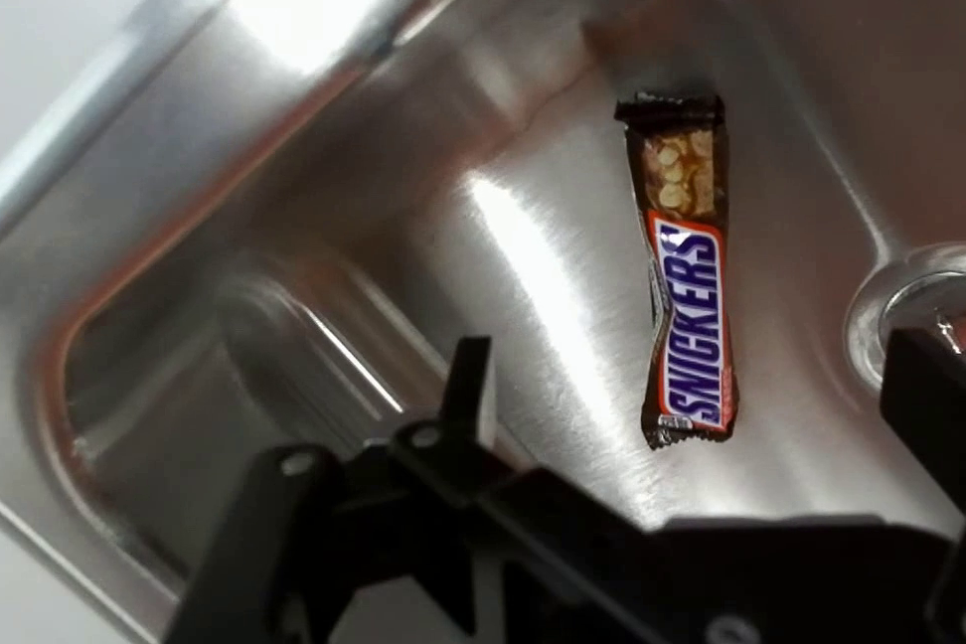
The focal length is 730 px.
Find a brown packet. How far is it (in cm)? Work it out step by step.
Position in the image: (694, 306)
Opposite edges: (668, 95), (698, 438)
Span in pixels = sqrt((698 - 668)**2 + (438 - 95)**2) = 344 px
True span ~ 12.2 cm
Depth = focal length * true span / span in pixels = 730 * 12.2 / 344 = 25.9 cm
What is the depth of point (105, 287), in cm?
17.0
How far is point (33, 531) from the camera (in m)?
0.205
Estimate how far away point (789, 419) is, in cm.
28.7
